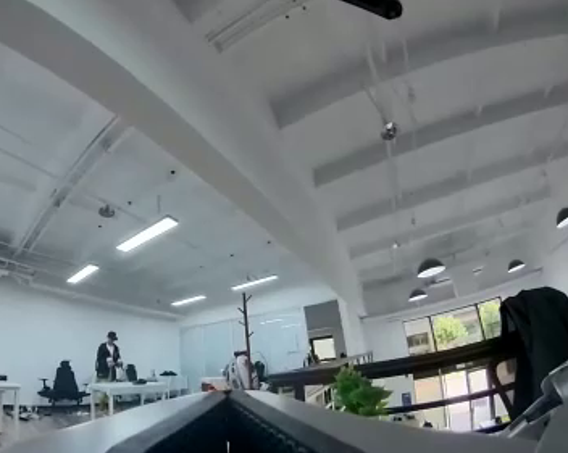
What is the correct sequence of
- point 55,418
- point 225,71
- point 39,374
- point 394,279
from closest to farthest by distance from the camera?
1. point 225,71
2. point 55,418
3. point 39,374
4. point 394,279

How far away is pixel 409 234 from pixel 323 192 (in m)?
3.10

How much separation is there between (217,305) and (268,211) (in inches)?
220.88

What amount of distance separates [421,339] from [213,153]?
795.7cm

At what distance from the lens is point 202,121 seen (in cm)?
122.0

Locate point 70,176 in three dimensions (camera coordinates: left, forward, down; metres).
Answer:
(2.619, 2.364, -0.771)

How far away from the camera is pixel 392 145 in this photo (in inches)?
147.26

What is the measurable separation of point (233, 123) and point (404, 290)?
7.57 m

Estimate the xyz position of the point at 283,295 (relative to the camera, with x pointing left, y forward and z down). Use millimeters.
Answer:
(-18, 6414, 1854)

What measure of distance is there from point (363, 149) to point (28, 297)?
7.34 metres

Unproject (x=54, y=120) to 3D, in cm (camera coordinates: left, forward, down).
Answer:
(228.5, 181.1, -127.2)

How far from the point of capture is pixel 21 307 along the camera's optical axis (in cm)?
318.3

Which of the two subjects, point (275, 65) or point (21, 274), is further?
point (21, 274)

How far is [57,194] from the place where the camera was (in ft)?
8.02

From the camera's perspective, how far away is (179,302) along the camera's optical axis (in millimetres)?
6216

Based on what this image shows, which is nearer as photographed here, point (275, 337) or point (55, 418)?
point (55, 418)

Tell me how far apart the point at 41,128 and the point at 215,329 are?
6.18 metres

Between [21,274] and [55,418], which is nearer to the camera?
[55,418]

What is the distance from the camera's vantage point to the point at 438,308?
6.83 metres

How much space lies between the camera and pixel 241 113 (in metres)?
1.84

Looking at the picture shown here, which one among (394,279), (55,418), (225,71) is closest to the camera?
(225,71)

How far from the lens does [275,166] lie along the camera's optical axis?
223.3 cm

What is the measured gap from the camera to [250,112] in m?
2.10
